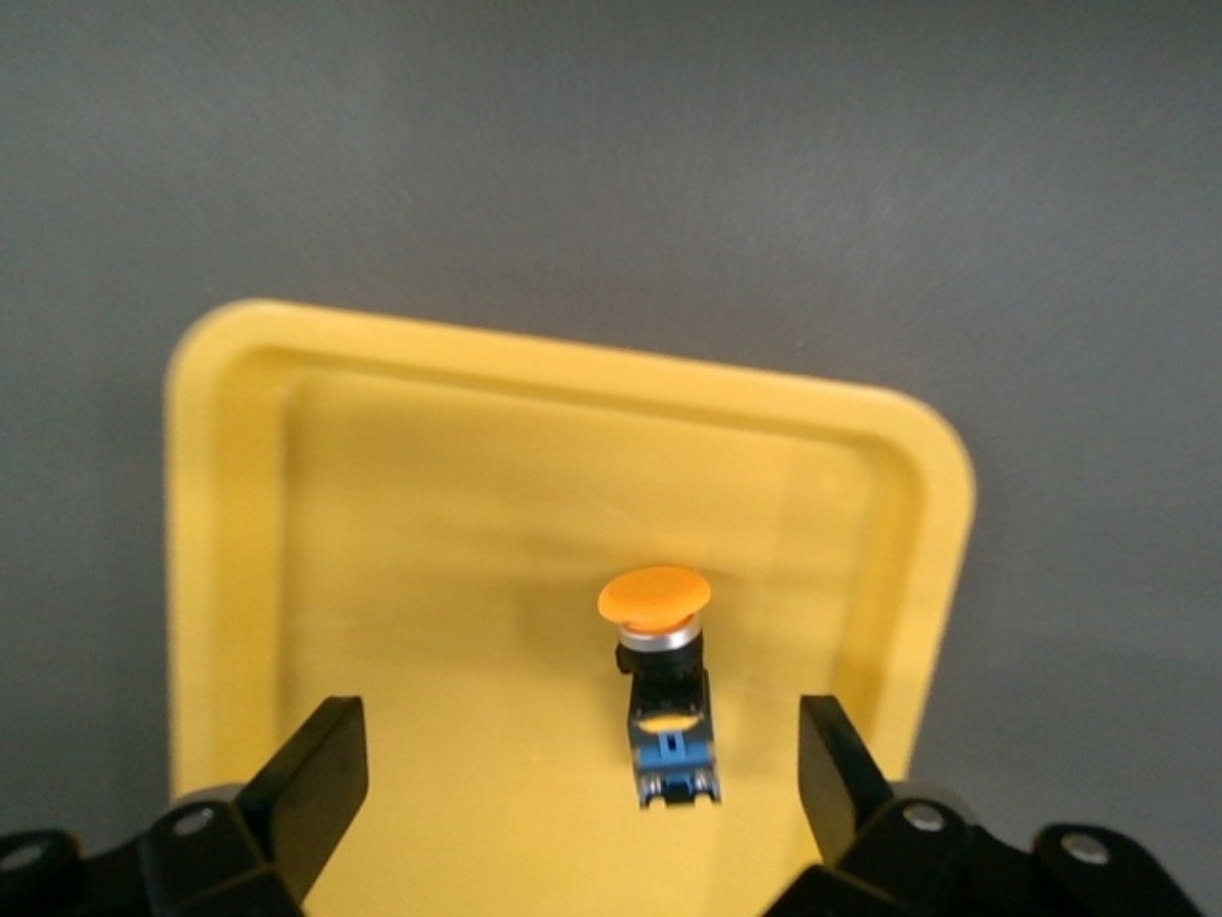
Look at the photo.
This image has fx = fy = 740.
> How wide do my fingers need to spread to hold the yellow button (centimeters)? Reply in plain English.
That'd be about 3.7 cm.
